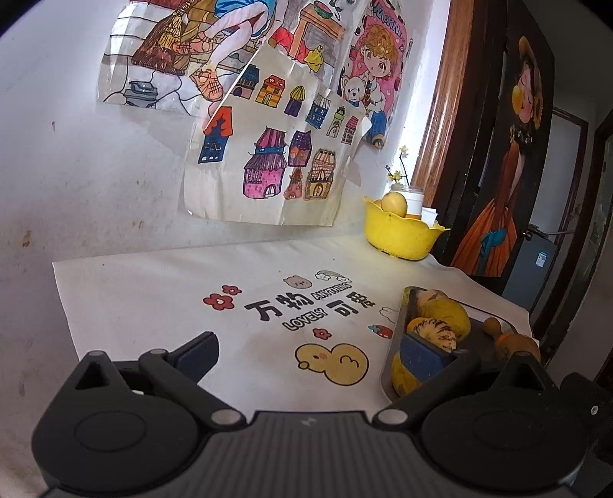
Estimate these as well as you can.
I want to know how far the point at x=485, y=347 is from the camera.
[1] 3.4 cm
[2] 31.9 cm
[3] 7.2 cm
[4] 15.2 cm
2

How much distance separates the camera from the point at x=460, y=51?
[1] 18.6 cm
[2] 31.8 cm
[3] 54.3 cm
3

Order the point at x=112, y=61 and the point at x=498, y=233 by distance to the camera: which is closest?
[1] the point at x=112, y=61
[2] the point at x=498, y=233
1

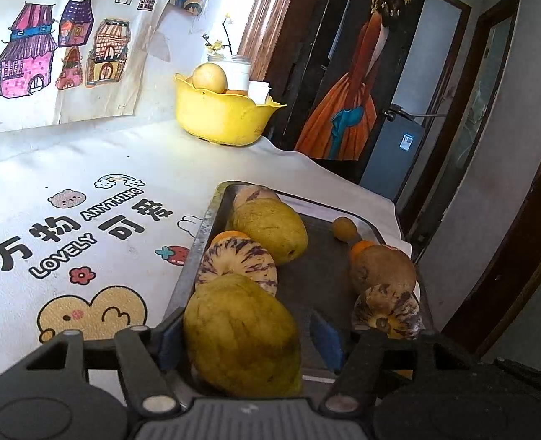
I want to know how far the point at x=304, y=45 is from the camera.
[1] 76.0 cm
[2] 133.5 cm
1

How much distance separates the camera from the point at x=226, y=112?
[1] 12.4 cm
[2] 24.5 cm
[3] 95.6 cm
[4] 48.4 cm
4

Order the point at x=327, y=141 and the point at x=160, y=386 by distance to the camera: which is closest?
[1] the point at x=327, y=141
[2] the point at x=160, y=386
2

